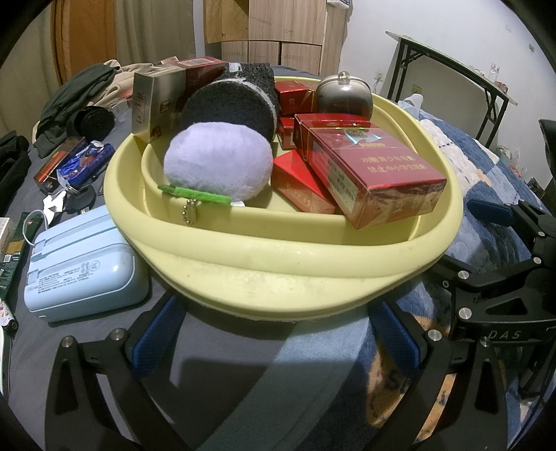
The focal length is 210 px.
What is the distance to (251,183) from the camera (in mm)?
111

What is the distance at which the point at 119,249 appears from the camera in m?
0.092

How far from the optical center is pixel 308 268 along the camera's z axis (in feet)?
0.238

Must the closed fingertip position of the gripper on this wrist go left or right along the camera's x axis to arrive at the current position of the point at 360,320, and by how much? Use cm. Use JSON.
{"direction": "right", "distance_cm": 4.6}

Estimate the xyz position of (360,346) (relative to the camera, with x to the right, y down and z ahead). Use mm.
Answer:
(44, 61, 92)

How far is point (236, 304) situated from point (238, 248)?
20 mm

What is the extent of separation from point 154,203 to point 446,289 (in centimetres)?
19.0

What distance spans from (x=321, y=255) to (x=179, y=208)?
71 mm

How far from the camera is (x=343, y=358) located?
89 millimetres

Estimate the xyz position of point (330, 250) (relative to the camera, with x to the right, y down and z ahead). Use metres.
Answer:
(0.019, 0.008, 0.074)

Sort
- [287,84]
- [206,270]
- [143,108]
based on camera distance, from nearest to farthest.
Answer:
[206,270] < [143,108] < [287,84]

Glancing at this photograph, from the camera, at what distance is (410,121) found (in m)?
0.164

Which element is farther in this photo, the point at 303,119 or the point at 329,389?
the point at 303,119

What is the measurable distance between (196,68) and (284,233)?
13.3cm

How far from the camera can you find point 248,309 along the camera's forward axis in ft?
0.222

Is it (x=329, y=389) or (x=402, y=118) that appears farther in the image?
(x=402, y=118)

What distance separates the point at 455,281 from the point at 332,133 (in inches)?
4.68

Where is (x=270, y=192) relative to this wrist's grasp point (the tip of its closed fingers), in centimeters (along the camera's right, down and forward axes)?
(-0.3, -5.9, 1.6)

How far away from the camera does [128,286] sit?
8.8cm

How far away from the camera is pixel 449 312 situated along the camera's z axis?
0.097 meters

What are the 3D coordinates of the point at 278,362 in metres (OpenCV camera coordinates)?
(0.002, 0.065, 0.089)

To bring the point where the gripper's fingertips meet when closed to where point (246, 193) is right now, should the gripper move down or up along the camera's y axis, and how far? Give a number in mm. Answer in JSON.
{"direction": "up", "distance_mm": 53}

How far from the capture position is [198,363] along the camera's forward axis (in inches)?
3.37

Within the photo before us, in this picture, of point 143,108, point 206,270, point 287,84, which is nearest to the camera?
point 206,270

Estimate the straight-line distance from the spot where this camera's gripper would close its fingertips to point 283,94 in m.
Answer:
0.151

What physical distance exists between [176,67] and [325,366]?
0.206 m
